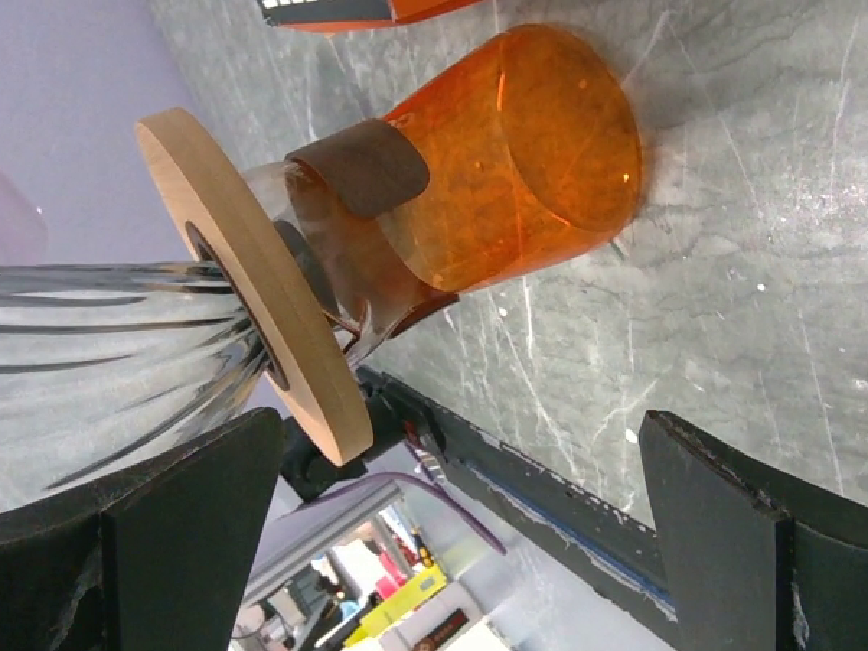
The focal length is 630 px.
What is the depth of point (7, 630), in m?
0.064
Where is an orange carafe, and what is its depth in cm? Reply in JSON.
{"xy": [518, 123], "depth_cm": 20.0}
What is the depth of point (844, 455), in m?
0.218
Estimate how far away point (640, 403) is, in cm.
30.7
